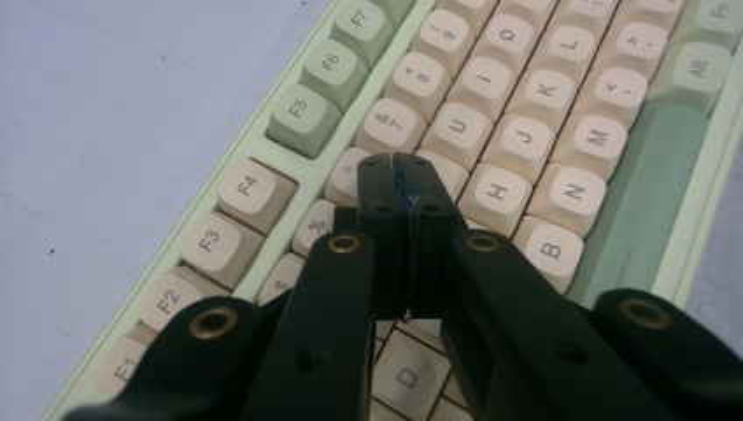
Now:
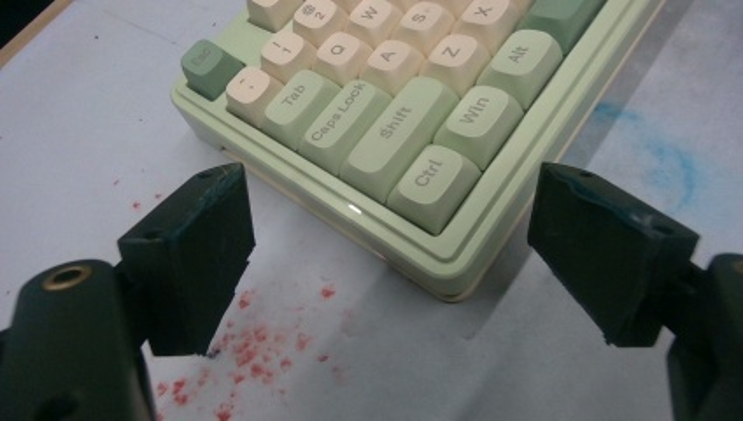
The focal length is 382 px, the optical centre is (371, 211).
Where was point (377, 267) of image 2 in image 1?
out of view
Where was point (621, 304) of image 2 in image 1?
on the gripper
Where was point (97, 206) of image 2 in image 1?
out of view
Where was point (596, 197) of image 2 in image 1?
on the gripper
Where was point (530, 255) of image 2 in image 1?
out of view
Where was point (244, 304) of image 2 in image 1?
out of view
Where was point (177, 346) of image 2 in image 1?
on the gripper
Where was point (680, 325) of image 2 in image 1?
on the gripper
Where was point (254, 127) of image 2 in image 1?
out of view
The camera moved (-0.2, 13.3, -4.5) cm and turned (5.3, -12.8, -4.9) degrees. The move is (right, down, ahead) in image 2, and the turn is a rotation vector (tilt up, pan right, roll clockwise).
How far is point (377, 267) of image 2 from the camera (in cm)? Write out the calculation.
Same point in image 1: out of view, so can't triangulate
Estimated depth ~ 12.7 cm
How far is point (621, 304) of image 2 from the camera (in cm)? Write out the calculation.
Same point in image 1: it moves with the camera, so can't triangulate
Estimated depth ~ 7.2 cm
